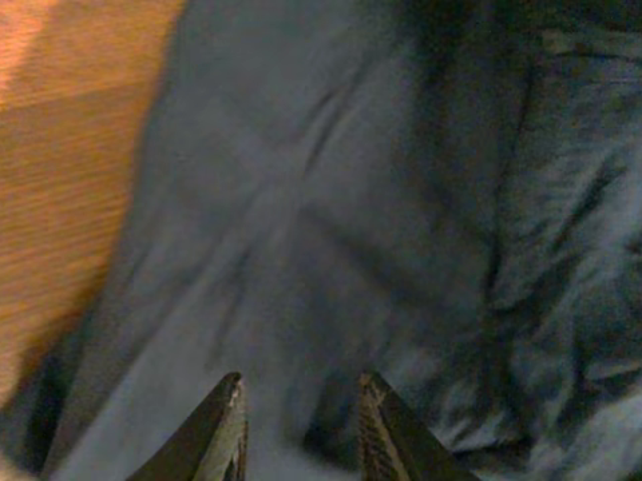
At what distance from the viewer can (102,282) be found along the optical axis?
206 millimetres

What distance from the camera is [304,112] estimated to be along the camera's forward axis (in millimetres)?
237

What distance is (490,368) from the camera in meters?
0.264

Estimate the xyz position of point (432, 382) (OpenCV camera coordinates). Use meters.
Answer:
(0.066, 0.085, 0.260)

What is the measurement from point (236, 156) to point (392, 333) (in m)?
0.135

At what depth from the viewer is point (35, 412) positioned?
199 mm

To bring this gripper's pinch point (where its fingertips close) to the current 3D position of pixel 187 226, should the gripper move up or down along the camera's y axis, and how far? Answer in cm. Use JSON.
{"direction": "up", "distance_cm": 4.1}

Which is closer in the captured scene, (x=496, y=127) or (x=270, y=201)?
(x=270, y=201)

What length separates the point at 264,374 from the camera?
0.772ft

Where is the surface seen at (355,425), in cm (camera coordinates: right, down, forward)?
(1.9, 10.5, 24.5)

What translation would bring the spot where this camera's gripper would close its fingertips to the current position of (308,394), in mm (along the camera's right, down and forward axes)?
(-3, 52, 147)

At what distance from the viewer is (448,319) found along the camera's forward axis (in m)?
0.266

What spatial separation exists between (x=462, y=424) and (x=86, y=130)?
0.257m

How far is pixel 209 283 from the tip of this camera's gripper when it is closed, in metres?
0.140

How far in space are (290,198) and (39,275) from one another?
12.8 centimetres

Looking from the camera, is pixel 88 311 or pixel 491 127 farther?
pixel 491 127

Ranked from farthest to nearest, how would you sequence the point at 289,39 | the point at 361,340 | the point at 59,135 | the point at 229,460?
the point at 361,340 → the point at 289,39 → the point at 59,135 → the point at 229,460

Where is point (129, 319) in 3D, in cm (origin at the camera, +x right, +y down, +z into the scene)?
(-9.5, 3.9, 21.1)

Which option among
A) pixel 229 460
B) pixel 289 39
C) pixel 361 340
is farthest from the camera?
pixel 361 340

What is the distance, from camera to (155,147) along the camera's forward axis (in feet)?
0.691

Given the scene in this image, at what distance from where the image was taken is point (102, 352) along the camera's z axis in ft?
0.679

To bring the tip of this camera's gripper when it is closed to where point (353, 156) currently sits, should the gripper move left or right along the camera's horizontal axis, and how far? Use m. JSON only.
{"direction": "right", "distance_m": 0.023}

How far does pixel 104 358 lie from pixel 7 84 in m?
0.134

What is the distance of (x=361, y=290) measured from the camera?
0.253 m

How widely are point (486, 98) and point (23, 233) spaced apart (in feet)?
0.859

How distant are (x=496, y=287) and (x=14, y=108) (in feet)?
0.901

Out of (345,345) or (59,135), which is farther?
(345,345)
